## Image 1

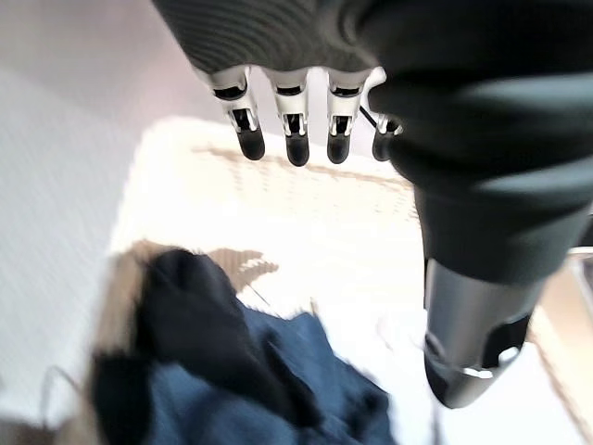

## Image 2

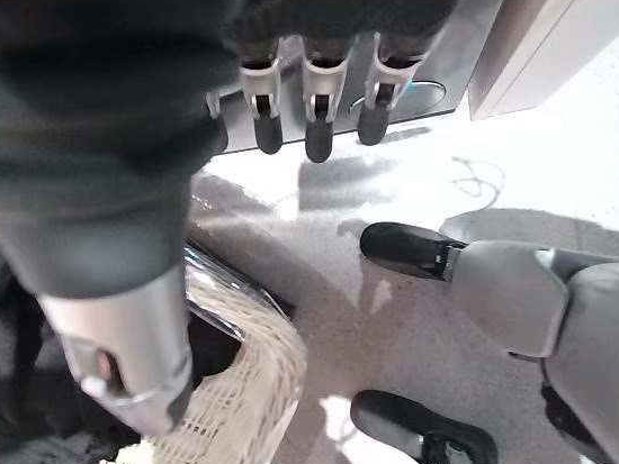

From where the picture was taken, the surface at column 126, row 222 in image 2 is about 0.058m away.
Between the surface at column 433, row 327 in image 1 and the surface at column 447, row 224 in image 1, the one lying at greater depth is the surface at column 433, row 327 in image 1.
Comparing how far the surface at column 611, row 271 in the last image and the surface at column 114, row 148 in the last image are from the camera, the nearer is the surface at column 114, row 148 in the last image.
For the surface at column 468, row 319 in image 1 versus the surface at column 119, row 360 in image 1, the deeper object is the surface at column 119, row 360 in image 1.
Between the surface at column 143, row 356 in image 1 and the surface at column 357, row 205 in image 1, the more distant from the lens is the surface at column 357, row 205 in image 1.
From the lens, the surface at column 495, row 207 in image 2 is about 0.572m away.
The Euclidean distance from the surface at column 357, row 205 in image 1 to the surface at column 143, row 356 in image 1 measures 0.224m.
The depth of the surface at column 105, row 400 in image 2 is 0.079m.
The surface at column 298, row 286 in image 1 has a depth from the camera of 0.274m.
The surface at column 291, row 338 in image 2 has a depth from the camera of 0.220m.
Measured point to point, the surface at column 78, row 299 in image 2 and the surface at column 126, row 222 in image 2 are 0.019m apart.
